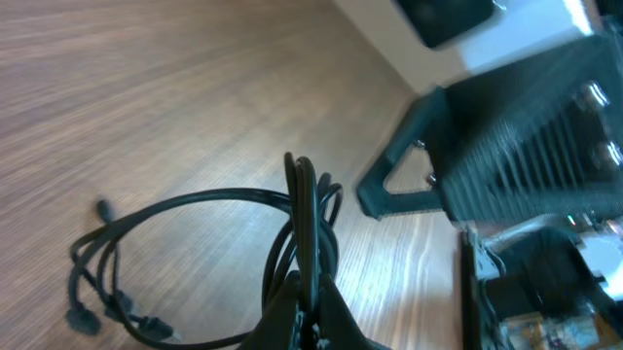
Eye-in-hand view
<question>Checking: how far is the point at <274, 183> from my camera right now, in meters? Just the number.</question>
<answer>0.351</answer>
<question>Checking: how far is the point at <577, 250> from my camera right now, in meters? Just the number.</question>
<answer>0.390</answer>
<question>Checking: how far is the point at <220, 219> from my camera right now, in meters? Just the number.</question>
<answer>0.286</answer>
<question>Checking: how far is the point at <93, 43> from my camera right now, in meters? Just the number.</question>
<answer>0.296</answer>
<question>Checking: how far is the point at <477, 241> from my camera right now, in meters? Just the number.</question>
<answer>0.558</answer>
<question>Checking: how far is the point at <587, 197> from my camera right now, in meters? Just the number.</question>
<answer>0.109</answer>
